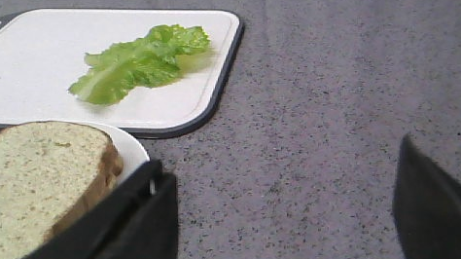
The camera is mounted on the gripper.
To widen the gap between the bread at (41, 172) and the lettuce at (143, 61) by nudging only the lettuce at (143, 61), which side of the lettuce at (143, 61) do you touch, right or left, in the camera's view? Left
A gripper starting at the camera moves straight at a fixed speed. Which of the lettuce at (143, 61) or the bread at (41, 172) takes more time to reach? The lettuce
If the items were listed from top to bottom as they appear in the image, would the lettuce at (143, 61) come after the bread at (41, 172)? No
With y measured upward from the image's bottom edge, which of the bread at (41, 172) or the lettuce at (143, 61) comes first when sorting by y ascending? The bread
From the camera's perspective, if the gripper moves sideways to knock the bread at (41, 172) aside, is the gripper side closest to the bread at (41, 172) its right or left? Left
